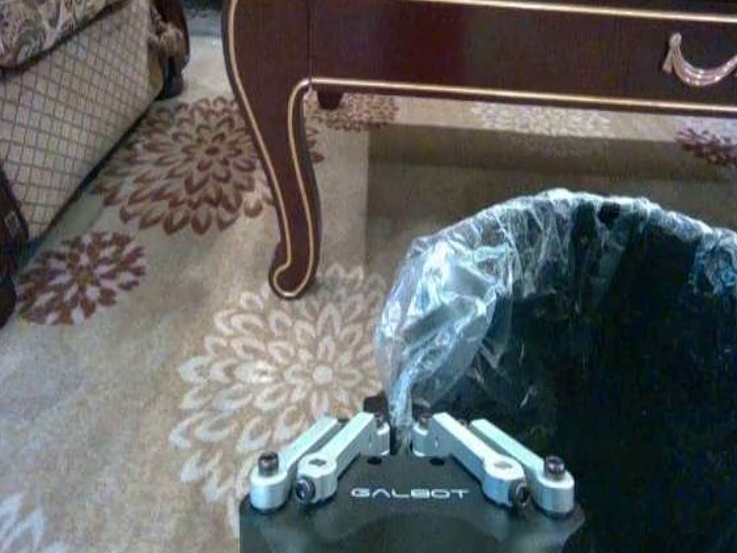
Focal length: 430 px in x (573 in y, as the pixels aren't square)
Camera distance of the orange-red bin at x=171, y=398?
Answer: No orange-red bin in view
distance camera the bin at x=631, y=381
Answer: 24.4 centimetres
